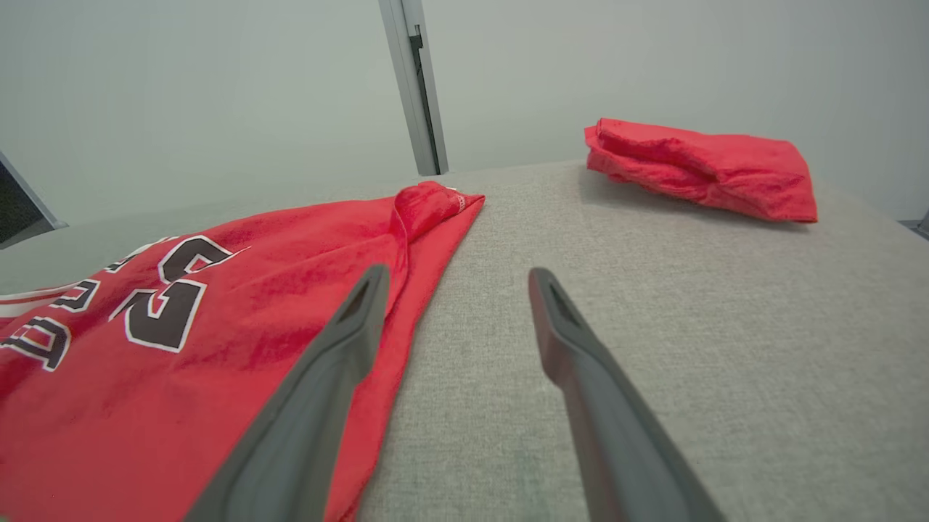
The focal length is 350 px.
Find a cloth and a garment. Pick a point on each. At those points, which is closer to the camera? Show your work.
Cloth: pixel (740, 172), depth: about 23.7 cm
Garment: pixel (149, 356), depth: about 19.5 cm
Compare the depths: 19.5 < 23.7
Closer: garment
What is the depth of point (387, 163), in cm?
69.7
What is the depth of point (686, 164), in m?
0.26
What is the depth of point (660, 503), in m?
0.05
